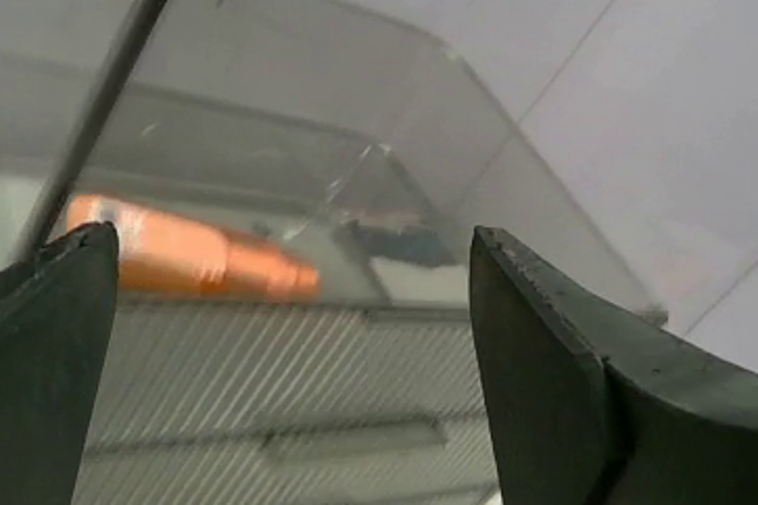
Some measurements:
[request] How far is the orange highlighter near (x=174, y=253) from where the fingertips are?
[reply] 0.100 metres
